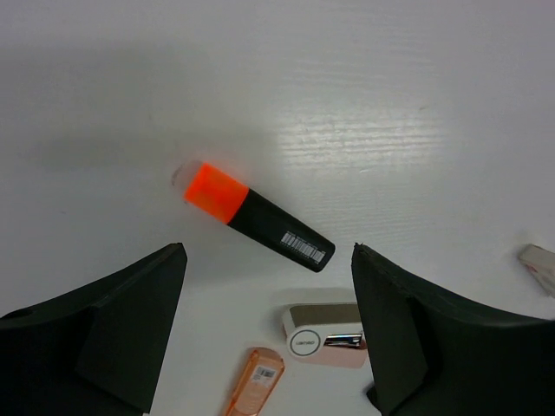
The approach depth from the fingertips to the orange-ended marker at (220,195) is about 5.7 cm.
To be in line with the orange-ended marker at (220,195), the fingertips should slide 2.9 cm to the left.
